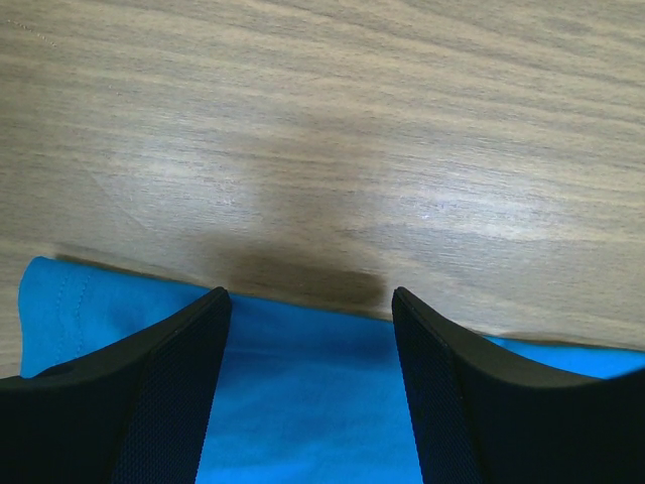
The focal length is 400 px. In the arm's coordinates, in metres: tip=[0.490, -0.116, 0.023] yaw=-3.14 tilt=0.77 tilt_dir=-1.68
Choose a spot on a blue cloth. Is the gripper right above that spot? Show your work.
Blue cloth: pixel (309, 407)
Going straight down, the gripper lands at: (308, 286)
Error right in the image ≈ 0.000 m
Error up in the image ≈ -0.052 m
Image right, in the arm's axes = (cos(yaw), sin(yaw)) = (cos(-3.14), sin(-3.14)) = (-1.000, -0.002)
Image up, in the arm's axes = (-sin(yaw), cos(yaw)) = (0.002, -1.000)
Move = error right × image right + error up × image up = 0.000 × (-1.000, -0.002) + (-0.052) × (0.002, -1.000) = (0.000, 0.052) m
Target = tip + move = (0.490, -0.116) + (0.000, 0.052) = (0.490, -0.064) m
Distance to move = √(0.000² + 0.052²) = 0.052 m
Lined up (within 0.02 m)? 0.052 ≥ 0.02, so no
